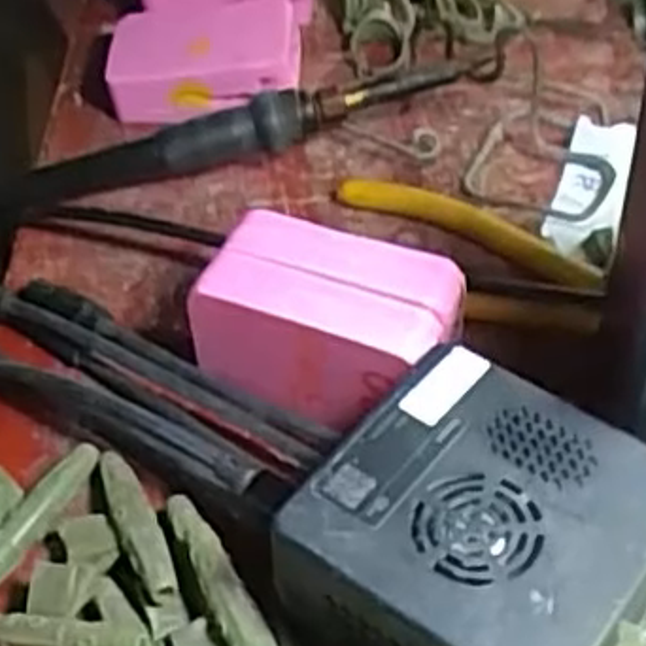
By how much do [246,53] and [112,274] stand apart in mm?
98

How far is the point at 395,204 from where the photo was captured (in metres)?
0.396

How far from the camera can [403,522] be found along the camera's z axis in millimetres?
258

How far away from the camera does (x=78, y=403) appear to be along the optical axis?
33.9 centimetres

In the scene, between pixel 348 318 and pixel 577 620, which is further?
pixel 348 318

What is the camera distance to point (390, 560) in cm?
25.0

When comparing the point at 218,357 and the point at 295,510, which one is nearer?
the point at 295,510

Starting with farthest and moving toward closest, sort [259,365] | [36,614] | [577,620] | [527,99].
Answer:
[527,99], [259,365], [36,614], [577,620]

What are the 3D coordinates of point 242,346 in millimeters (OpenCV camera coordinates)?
(-23, 7, 322)

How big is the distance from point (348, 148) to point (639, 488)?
20.2 cm

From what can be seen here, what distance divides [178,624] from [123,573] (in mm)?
20

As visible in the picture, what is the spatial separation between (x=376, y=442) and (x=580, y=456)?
4.8cm

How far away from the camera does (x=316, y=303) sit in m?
0.308

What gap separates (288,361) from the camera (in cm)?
31.8

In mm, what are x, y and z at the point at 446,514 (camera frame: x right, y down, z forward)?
(28, 44, 258)

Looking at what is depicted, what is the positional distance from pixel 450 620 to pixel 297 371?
3.95 inches

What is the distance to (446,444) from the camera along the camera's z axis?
26.8 centimetres

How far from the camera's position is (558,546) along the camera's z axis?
0.824 feet

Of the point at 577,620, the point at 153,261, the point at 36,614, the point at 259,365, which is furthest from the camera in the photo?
the point at 153,261

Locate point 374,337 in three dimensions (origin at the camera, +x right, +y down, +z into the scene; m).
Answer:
(0.014, 0.004, 0.299)

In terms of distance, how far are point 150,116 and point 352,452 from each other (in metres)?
0.210

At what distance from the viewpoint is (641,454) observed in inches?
10.57

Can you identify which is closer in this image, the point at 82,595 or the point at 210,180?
the point at 82,595
